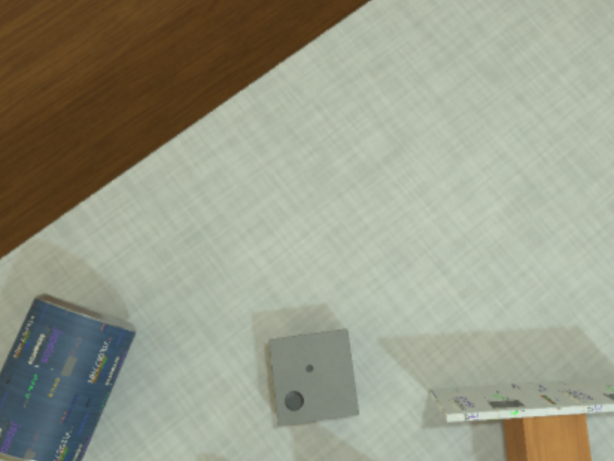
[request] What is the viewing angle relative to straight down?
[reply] About 16°
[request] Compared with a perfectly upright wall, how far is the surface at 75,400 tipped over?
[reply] About 40°
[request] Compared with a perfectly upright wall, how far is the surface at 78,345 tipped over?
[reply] About 61°
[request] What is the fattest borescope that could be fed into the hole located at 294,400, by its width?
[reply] About 1.5 cm
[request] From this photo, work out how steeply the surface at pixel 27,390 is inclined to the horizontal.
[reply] About 1°
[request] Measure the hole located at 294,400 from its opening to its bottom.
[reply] About 1.1 cm
